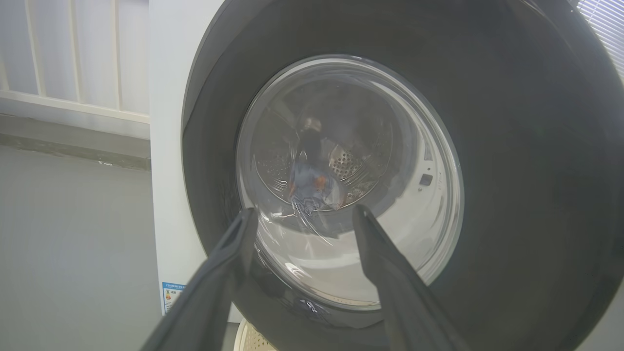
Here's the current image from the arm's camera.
> does the point at (185, 181) sit closer to the lens than the point at (164, 289) does
yes
> Of the point at (49, 88) and the point at (188, 23), which has the smaller depth? Use a full sentence.
Out of the point at (49, 88) and the point at (188, 23), closest to the camera is the point at (188, 23).
> What depth does the camera see the point at (91, 43) at? Use a full sentence.
Seen from the camera, the point at (91, 43) lies at a depth of 38.6 inches.
> Measure how far the point at (164, 289) and the point at (185, 181) are from each other. Use a full sentence.
Between the point at (164, 289) and the point at (185, 181), the distance is 11.3 inches.
